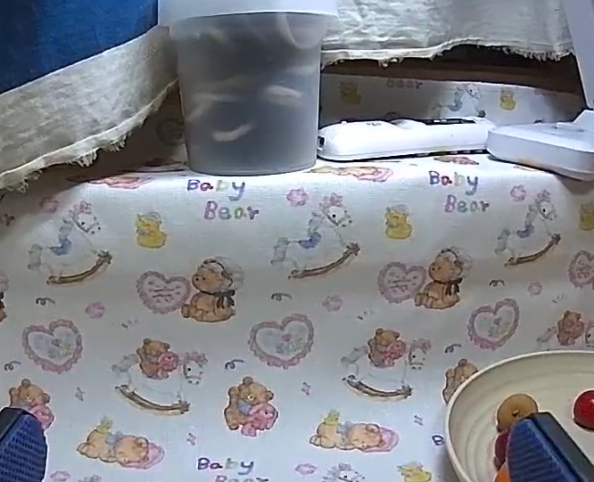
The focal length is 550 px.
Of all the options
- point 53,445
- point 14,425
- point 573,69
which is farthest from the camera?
point 573,69

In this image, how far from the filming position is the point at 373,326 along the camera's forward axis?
1.013 feet

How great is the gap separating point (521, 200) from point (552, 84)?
0.183 metres

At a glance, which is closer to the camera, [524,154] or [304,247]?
[304,247]

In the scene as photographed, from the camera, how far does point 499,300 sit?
1.045ft

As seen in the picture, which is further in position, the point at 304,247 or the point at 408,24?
the point at 408,24

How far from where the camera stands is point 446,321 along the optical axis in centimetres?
31.5

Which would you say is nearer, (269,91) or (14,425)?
(14,425)

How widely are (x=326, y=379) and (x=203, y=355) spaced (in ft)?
0.237

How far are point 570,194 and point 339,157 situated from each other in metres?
0.146

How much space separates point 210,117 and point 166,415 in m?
0.169

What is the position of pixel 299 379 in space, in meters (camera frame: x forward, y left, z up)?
(0.308, -0.002, -0.080)

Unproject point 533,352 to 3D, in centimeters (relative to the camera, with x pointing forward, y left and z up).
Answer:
(32.5, -15.3, -7.1)

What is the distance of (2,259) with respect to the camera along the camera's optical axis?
10.49 inches

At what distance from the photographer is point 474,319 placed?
1.044ft

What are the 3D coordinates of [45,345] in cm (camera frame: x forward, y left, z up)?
(28.3, 14.2, -5.9)

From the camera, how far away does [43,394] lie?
0.935 feet

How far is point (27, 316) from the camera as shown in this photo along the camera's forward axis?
0.278 metres

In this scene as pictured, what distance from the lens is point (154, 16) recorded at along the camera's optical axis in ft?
0.930

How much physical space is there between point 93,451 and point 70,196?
0.462 ft

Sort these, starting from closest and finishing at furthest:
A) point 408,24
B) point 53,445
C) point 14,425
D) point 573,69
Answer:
point 14,425 → point 53,445 → point 408,24 → point 573,69

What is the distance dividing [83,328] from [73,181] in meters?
0.081

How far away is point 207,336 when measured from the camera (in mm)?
297
